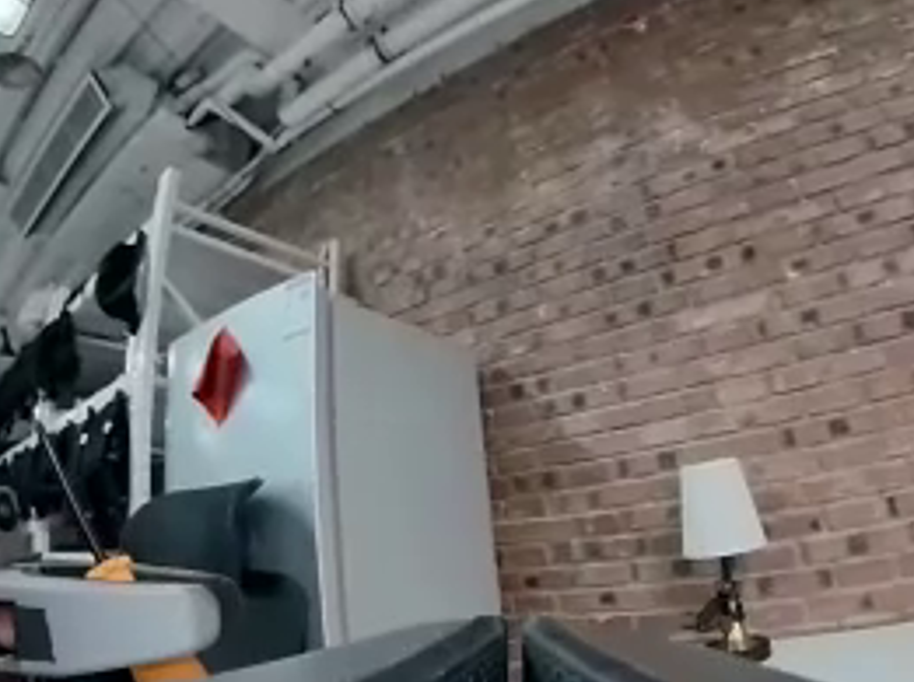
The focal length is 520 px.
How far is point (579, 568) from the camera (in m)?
1.201
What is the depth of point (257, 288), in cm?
152.9
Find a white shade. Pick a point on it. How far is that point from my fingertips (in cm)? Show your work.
Where the fingertips would meet: at (466, 599), depth ≈ 10.7 cm
White shade: at (723, 522), depth ≈ 91.3 cm
Ahead = object depth − fingertip depth = 91.3 − 10.7 = 80.6 cm
Right of the fingertips ≈ 42.6 cm
Down from the fingertips ≈ 26.4 cm
Distance = √(ahead² + right² + down²) = √(80.6² + 42.6² + 26.4²) = 94.9 cm
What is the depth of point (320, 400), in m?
0.873
